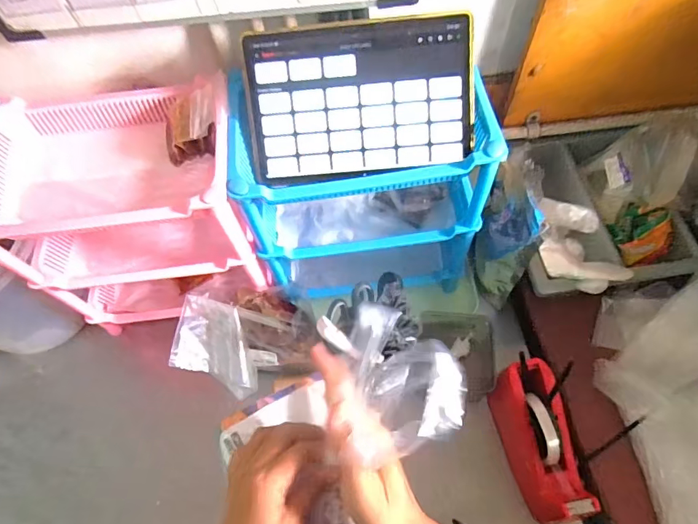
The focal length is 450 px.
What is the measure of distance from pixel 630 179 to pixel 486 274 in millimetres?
255

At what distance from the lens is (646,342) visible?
2.200ft

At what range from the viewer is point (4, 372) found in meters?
0.783

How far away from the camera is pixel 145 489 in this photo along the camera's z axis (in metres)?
0.672

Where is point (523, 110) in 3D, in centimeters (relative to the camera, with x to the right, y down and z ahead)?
(27.9, -24.1, 71.8)

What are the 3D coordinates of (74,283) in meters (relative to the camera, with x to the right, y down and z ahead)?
(-0.379, 0.029, 0.626)

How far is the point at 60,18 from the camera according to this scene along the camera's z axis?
1.684 ft

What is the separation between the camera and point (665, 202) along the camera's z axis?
0.665 meters

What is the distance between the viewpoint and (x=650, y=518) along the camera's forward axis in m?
0.573

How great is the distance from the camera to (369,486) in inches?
13.13

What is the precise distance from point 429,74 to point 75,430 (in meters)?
0.736

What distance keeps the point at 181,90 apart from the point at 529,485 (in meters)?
0.683

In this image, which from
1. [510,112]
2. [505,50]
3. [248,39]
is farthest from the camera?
[510,112]

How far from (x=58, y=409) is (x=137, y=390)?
5.09 inches

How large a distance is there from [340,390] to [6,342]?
618mm

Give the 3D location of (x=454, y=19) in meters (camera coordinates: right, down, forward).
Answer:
(0.114, -0.259, 0.484)

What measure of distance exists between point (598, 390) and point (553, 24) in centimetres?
51.2

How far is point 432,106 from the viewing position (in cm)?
51.0

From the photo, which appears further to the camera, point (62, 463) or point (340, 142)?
point (62, 463)

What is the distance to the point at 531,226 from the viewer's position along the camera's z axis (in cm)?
59.1

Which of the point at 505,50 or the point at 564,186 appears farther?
the point at 564,186

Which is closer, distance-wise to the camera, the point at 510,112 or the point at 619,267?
the point at 619,267

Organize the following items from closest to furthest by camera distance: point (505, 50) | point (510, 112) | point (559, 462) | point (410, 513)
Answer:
1. point (410, 513)
2. point (559, 462)
3. point (505, 50)
4. point (510, 112)
